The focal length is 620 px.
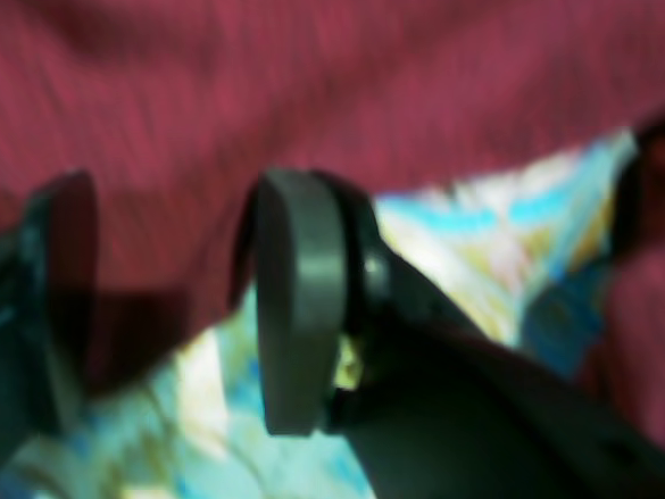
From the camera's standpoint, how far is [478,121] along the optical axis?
14.8cm

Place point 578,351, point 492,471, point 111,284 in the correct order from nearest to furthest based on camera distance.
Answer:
point 492,471
point 111,284
point 578,351

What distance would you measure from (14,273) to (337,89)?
85 mm

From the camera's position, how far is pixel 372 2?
14.5 centimetres

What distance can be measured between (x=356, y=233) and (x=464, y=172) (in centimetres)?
6.6

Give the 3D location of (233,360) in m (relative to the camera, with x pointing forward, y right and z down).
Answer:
(0.132, -0.021, 0.024)

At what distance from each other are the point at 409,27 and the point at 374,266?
3.11 inches

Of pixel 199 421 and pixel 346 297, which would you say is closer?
pixel 346 297

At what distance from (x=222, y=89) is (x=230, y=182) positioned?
0.83 inches

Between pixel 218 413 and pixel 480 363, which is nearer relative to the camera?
pixel 480 363

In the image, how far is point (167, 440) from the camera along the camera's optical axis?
0.415 feet

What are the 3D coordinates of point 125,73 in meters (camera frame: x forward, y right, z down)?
(0.131, -0.046, -0.039)

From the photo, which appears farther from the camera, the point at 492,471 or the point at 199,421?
the point at 199,421

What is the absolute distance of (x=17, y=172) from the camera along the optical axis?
12.3cm

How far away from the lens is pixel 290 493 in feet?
0.438

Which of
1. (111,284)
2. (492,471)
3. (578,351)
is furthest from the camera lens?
(578,351)

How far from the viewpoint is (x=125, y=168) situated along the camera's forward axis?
128mm

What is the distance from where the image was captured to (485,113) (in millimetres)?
149

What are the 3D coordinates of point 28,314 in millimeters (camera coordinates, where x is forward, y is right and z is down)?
(80, -42, 9)

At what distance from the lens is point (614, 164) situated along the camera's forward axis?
160 millimetres

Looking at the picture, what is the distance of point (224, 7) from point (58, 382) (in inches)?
3.54

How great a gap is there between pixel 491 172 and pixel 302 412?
79 millimetres

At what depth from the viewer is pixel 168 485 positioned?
12.6 cm
